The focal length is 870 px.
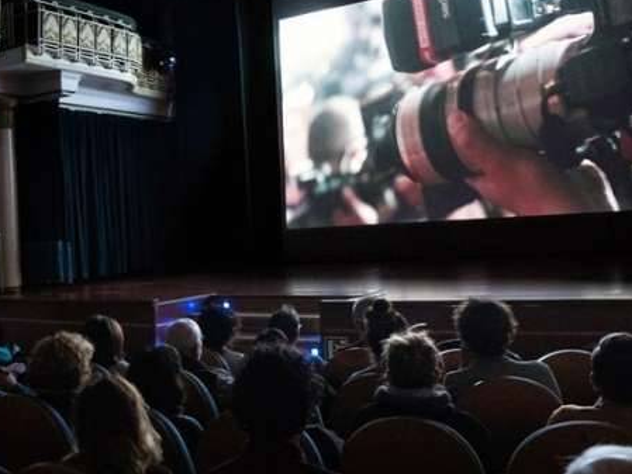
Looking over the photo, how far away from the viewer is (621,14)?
996 centimetres

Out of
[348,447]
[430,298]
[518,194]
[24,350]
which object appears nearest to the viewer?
[348,447]

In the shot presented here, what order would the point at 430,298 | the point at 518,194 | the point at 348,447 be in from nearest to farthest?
the point at 348,447, the point at 430,298, the point at 518,194

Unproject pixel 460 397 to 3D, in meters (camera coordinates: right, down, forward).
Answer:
(0.52, 0.59, 3.23)

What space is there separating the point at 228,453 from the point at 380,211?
8850mm

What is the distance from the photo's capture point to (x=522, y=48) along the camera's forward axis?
10.2m

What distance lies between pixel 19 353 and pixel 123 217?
644 centimetres

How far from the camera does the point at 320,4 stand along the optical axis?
39.6ft

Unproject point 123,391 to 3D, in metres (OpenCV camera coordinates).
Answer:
(-0.49, 0.40, 2.19)

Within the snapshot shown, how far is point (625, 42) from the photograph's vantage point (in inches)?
390

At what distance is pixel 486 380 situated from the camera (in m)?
3.29

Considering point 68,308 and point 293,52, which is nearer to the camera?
point 68,308

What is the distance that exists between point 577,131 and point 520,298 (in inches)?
150

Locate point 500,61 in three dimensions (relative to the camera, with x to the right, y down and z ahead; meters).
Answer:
(2.10, -2.02, 10.38)

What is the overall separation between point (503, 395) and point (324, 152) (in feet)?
29.8

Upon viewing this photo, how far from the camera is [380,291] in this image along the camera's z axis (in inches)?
308

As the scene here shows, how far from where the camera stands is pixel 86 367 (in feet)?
10.8

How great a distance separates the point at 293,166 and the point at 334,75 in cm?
140

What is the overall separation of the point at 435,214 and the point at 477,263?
81cm

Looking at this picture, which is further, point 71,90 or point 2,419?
point 71,90

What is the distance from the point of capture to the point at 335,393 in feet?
12.7

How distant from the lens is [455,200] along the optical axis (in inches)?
431

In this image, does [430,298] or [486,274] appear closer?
[430,298]
